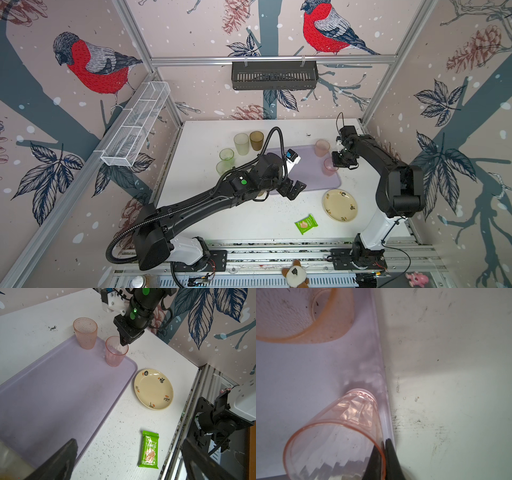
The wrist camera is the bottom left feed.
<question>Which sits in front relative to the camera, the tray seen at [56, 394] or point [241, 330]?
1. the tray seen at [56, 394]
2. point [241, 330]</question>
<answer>1</answer>
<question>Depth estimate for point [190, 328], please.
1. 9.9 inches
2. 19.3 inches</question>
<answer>2</answer>
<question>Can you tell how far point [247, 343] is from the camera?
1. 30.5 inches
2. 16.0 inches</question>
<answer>2</answer>
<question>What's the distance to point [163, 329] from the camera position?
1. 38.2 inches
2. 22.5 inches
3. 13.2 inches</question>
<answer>2</answer>
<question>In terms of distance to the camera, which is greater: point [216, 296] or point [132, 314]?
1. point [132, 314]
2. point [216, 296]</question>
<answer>2</answer>
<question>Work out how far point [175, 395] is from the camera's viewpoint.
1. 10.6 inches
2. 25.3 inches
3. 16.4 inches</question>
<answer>3</answer>
